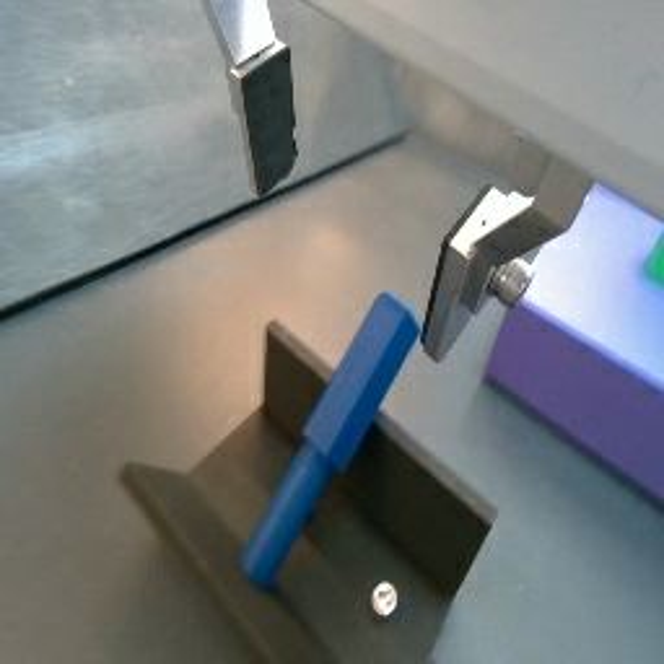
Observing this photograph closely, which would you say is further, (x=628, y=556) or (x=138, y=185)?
(x=138, y=185)

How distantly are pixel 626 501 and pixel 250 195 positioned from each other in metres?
0.33

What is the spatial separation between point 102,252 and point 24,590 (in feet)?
0.57

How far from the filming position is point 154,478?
0.16 metres

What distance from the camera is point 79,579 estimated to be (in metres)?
0.16

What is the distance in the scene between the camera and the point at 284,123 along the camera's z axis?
16.7 cm

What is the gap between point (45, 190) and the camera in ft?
0.87

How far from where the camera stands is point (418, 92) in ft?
1.78

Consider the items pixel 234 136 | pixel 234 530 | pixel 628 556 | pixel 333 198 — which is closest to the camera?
pixel 234 530

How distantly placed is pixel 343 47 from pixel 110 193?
331 mm

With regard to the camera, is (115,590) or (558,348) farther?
(558,348)

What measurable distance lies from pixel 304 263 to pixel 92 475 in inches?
7.62

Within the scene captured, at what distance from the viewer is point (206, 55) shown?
36.7cm

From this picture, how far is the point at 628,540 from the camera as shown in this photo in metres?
0.21

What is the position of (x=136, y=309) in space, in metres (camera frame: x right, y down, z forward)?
(-0.126, -0.011, 0.270)

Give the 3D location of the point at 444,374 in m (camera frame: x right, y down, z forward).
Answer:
(0.081, 0.022, 0.274)

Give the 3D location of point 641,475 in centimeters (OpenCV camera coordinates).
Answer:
(18.1, 6.2, 22.9)

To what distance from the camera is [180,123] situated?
33.8cm

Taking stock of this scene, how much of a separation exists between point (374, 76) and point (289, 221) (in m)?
0.26

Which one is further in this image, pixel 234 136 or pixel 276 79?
pixel 234 136

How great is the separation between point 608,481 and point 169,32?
413 mm

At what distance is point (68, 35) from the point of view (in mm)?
293

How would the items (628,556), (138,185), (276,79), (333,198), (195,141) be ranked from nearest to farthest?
(276,79) → (628,556) → (138,185) → (195,141) → (333,198)
